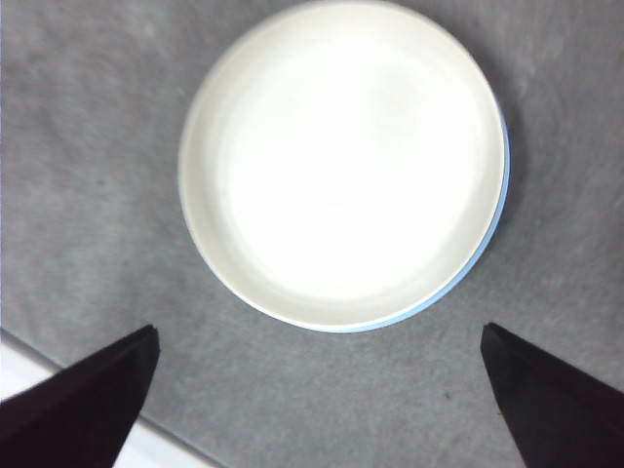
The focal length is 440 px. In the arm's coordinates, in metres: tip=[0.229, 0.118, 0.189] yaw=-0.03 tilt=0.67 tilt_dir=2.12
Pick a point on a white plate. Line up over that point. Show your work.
White plate: at (345, 155)
Spot straight below the gripper: (424, 324)
Gap right in the picture ≈ -0.047 m
Gap up in the picture ≈ 0.111 m
Picture right, in the arm's axes = (cos(yaw), sin(yaw)) = (cos(-0.03), sin(-0.03)) = (1.000, -0.030)
Picture up, in the arm's axes = (-sin(yaw), cos(yaw)) = (0.030, 1.000)
Move = gap right × picture right + gap up × picture up = -0.047 × (1.000, -0.030) + 0.111 × (0.030, 1.000) = (-0.044, 0.112) m
Goal = tip + move = (0.229, 0.118) + (-0.044, 0.112) = (0.185, 0.230) m
Length of the move = √((-0.044)² + 0.112²) = 0.120 m
Lined up before the move (within 0.02 m)? 0.120 ≥ 0.02, so no
